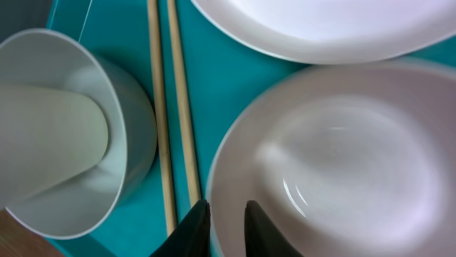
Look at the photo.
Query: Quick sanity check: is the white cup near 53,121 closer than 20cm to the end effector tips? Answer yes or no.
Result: yes
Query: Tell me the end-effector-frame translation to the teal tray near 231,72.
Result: right 0.3cm, up 4.2cm and forward 7.5cm
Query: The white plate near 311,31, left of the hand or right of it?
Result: right
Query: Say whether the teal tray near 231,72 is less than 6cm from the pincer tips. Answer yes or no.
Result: no
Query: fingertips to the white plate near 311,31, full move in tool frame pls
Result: right 4.6cm, up 6.6cm and forward 6.4cm
